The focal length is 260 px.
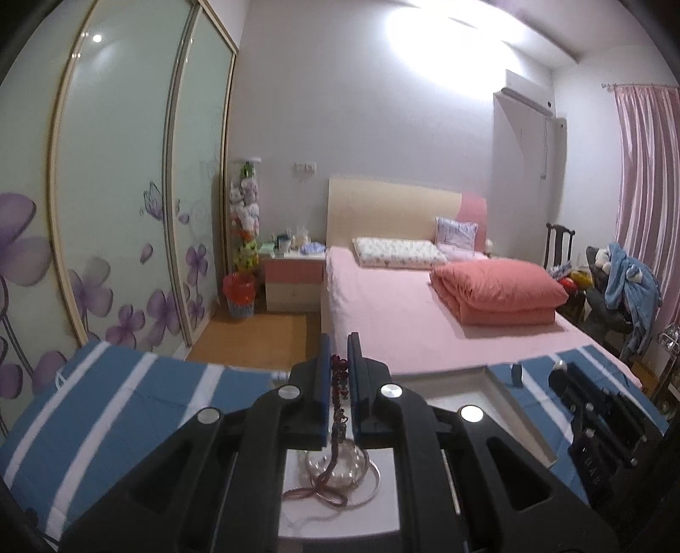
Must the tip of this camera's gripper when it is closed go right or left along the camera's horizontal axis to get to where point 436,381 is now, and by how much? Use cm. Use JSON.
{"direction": "right", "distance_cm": 14.0}

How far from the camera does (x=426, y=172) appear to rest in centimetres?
202.5

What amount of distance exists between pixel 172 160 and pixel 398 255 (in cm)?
152.7

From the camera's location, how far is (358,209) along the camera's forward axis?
2.03 meters

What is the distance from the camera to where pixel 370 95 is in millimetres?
1775

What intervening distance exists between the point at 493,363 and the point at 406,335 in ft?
1.26

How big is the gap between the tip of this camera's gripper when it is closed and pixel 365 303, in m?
1.16

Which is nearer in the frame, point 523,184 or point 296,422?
point 296,422

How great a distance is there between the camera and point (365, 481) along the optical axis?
208 mm

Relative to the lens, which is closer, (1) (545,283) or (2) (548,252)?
(1) (545,283)

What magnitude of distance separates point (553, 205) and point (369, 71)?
2450 millimetres

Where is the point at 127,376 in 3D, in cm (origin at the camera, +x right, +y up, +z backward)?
(-33.5, -15.7, -28.9)

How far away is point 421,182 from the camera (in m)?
2.05

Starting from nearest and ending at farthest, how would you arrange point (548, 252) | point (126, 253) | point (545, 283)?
1. point (126, 253)
2. point (545, 283)
3. point (548, 252)

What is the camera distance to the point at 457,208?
6.801 ft

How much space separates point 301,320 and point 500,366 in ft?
5.30

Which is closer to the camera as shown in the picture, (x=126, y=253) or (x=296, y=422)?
(x=296, y=422)

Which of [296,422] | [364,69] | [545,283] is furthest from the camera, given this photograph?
[364,69]

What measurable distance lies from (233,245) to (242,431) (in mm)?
2126

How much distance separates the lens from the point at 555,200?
7.022 ft

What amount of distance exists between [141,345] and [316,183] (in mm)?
1686

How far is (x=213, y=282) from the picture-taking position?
186.9 cm

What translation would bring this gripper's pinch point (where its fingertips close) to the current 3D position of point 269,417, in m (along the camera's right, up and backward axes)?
(-0.020, -0.005, 0.065)

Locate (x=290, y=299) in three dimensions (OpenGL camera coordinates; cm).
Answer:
(-36.3, -16.3, -193.6)

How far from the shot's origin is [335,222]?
6.724ft

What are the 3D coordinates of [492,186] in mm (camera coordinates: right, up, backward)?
(1470, 877, -2091)

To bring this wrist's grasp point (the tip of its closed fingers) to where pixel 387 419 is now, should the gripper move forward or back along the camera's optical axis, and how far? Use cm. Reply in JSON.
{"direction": "back", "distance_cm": 5.9}
